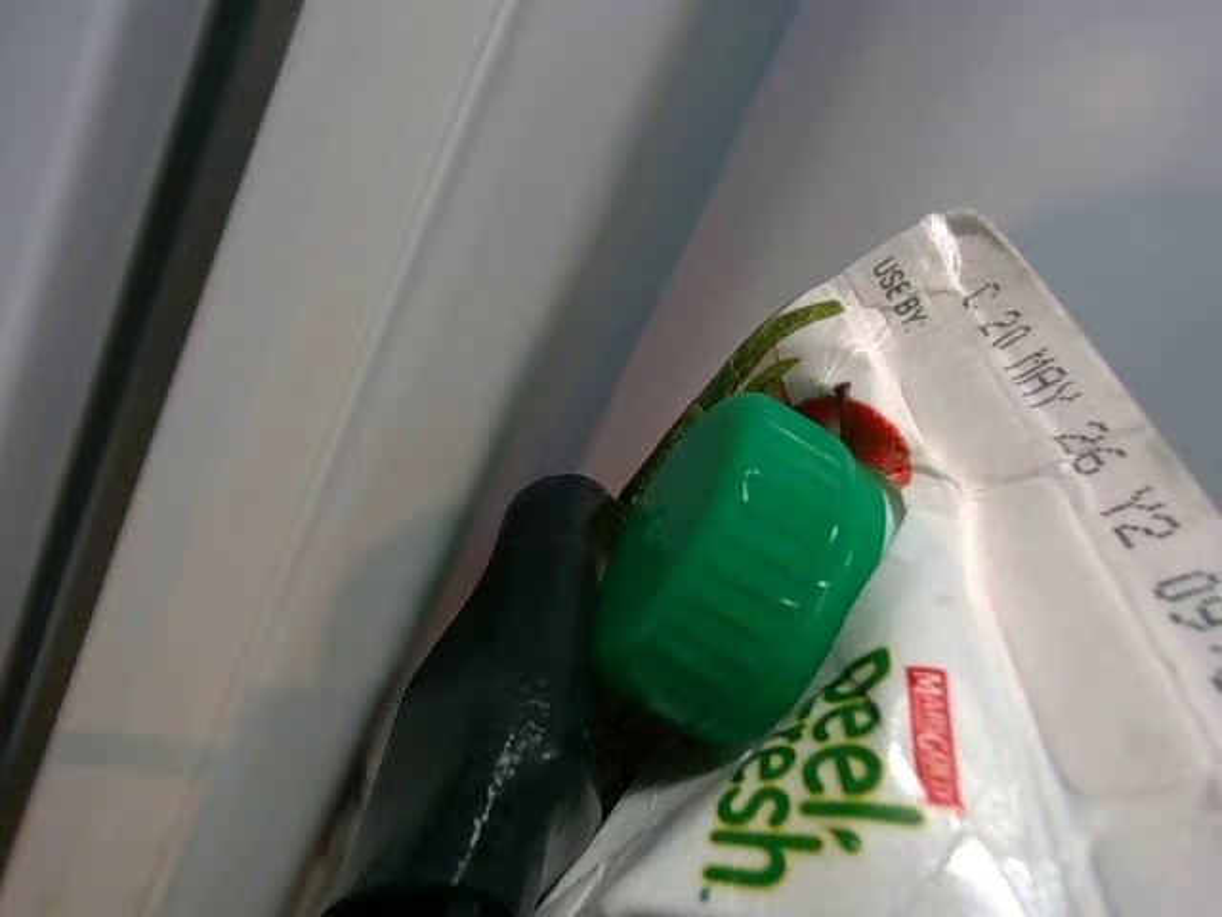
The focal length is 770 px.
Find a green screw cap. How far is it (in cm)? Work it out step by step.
Pixel: (753, 539)
Edges: (652, 710), (821, 428)
Span in the image = sqrt((821 - 652)^2 + (710 - 428)^2) = 329 px
Real span: about 2.8 cm
Distance = focal length * real span / span in the image = 770 * 2.8 / 329 = 6.6 cm
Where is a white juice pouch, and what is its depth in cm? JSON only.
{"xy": [1033, 581], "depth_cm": 6.3}
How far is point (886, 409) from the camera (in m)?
0.07
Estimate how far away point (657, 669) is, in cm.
6.1
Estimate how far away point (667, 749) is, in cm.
6.6
